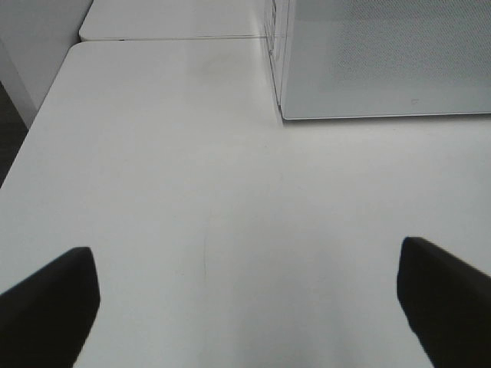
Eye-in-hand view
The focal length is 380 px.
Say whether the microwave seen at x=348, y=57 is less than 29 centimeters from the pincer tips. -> no
